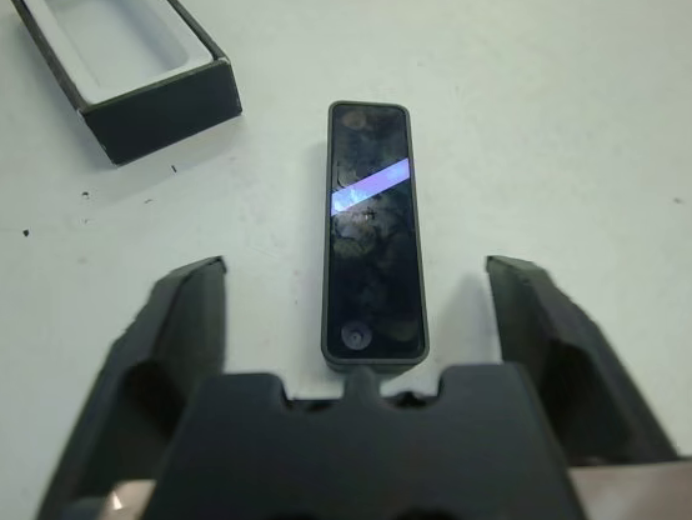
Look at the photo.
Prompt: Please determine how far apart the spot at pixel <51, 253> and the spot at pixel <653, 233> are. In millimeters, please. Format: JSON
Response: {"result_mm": 212}

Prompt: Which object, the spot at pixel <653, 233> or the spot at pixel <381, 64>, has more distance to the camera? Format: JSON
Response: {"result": "spot at pixel <381, 64>"}

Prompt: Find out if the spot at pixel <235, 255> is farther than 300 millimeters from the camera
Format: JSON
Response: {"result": false}

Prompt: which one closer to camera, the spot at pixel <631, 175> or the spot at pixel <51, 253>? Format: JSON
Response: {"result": "spot at pixel <51, 253>"}

